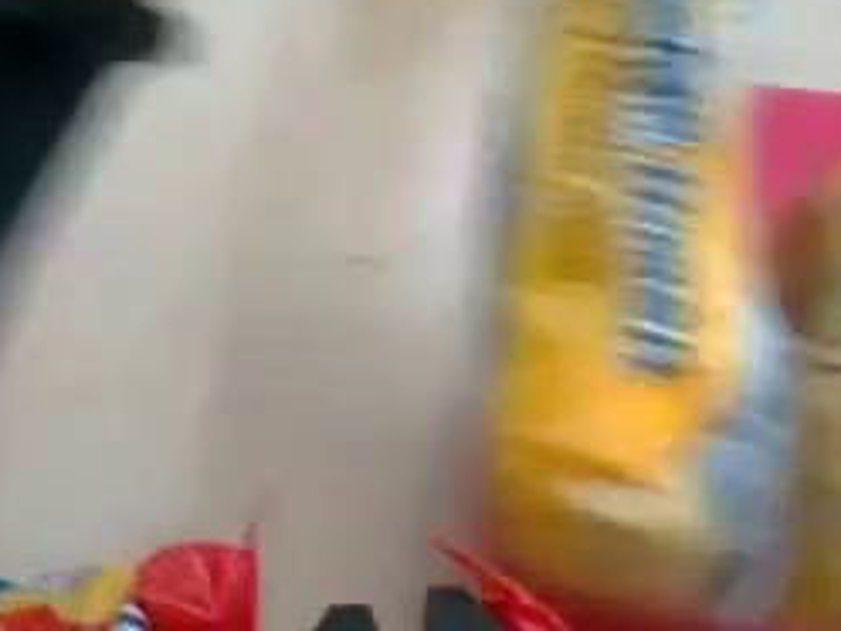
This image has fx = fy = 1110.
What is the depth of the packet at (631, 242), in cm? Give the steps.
Real size ≈ 3.0 cm
Endpoints: (503, 242), (751, 242)
Size in pixels = 751 - 503 = 248 px
Depth = focal length · real size / size in pixels = 1110 · 3.0 / 248 = 13.4 cm
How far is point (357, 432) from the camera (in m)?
0.243
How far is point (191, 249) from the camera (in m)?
0.278
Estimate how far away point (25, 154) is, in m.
0.133
